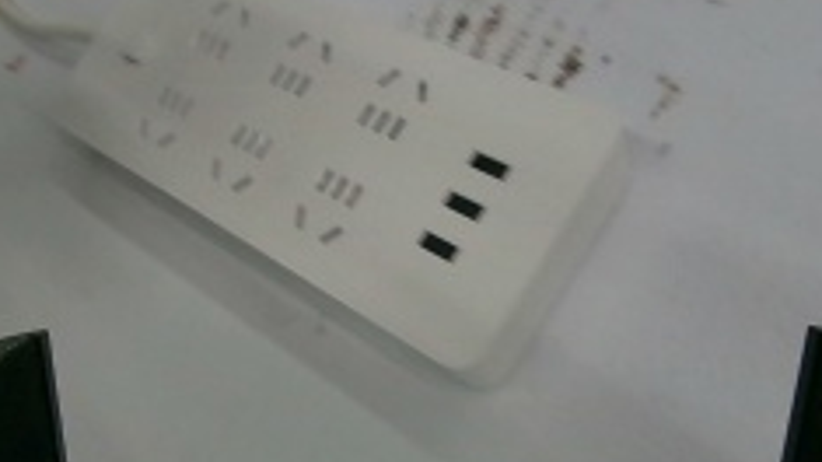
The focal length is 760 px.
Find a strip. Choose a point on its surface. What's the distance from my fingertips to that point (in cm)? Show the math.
Where the fingertips would meet: pixel (398, 355), depth ≈ 11.2 cm
Strip: pixel (351, 155), depth ≈ 24.2 cm
Ahead = object depth − fingertip depth = 24.2 − 11.2 = 13.0 cm
Right of the fingertips ≈ -0.5 cm
Down from the fingertips ≈ -5.6 cm
Total distance = √(ahead² + right² + down²) = √(13.0² + (-0.5)² + (-5.6)²) = 14.2 cm
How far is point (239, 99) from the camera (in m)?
0.269
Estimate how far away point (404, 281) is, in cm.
22.2
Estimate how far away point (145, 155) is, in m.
0.281
